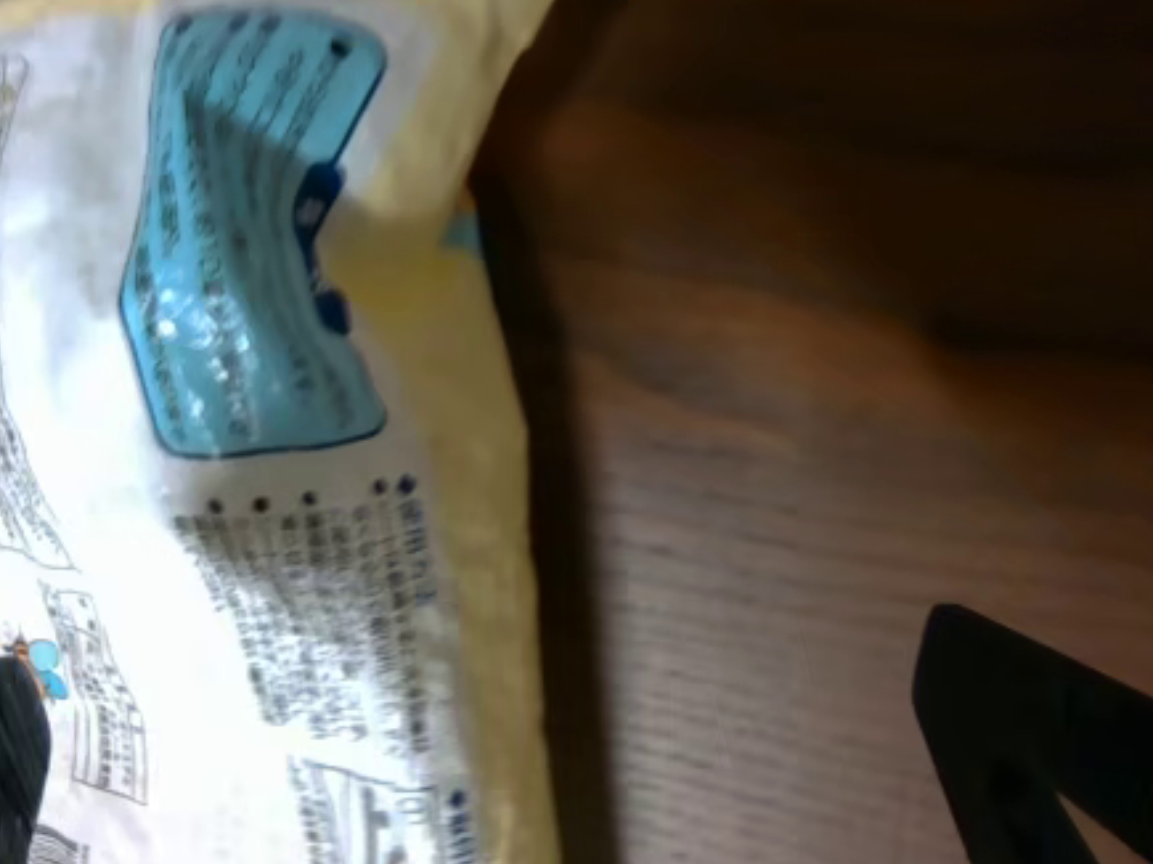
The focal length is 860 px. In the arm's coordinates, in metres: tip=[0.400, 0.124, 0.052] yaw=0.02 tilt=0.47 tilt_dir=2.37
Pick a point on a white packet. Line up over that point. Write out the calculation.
White packet: pixel (197, 109)
Going straight down, the gripper lands at: (533, 605)
Offset right in the image ≈ -0.035 m
Offset up in the image ≈ 0.068 m
Image right, in the arm's axes = (cos(yaw), sin(yaw)) = (cos(0.02), sin(0.02)) = (1.000, 0.020)
Image up, in the arm's axes = (-sin(yaw), cos(yaw)) = (-0.020, 1.000)
Move = offset right × image right + offset up × image up = -0.035 × (1.000, 0.020) + 0.068 × (-0.020, 1.000) = (-0.036, 0.067) m
Goal = tip + move = (0.400, 0.124) + (-0.036, 0.067) = (0.364, 0.191) m
Distance to move = √((-0.036)² + 0.067²) = 0.076 m
Lined up before the move (within 0.02 m)? 0.076 ≥ 0.02, so no
